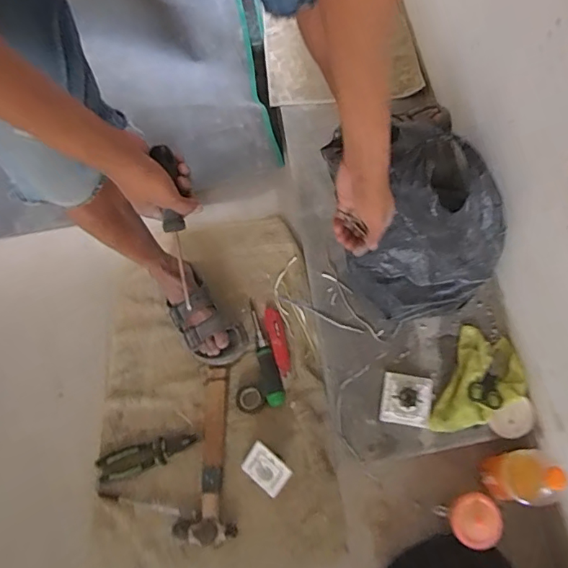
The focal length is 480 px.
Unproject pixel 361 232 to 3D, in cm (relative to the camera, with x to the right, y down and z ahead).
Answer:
(10.5, -7.0, 62.5)

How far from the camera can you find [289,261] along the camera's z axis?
1.08 metres

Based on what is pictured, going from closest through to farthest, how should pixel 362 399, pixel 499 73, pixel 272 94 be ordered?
pixel 499 73 → pixel 362 399 → pixel 272 94

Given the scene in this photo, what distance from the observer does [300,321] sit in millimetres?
1034

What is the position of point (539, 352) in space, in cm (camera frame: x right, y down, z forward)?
(43.9, 11.7, 77.9)

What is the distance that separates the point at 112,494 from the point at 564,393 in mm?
803

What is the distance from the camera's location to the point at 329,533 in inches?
35.87

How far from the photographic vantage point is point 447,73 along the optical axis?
914mm

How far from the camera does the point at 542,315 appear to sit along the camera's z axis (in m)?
0.76

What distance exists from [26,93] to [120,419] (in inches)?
27.57

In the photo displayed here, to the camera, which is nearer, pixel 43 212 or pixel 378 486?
pixel 378 486

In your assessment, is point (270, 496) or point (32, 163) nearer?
point (32, 163)

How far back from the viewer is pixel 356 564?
88.8cm

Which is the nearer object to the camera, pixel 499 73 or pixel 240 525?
pixel 499 73

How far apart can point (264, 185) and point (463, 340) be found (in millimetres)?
570

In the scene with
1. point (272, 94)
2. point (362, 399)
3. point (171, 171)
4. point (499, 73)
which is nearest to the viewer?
point (171, 171)

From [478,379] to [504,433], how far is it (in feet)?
0.34

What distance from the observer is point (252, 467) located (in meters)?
0.93

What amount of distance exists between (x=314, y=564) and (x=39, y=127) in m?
0.82

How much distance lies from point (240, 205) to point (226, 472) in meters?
0.57

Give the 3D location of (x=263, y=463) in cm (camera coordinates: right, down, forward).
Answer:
(-3.0, 32.0, 91.2)

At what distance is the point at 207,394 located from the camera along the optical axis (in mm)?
999

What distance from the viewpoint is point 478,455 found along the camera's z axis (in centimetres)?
89.0
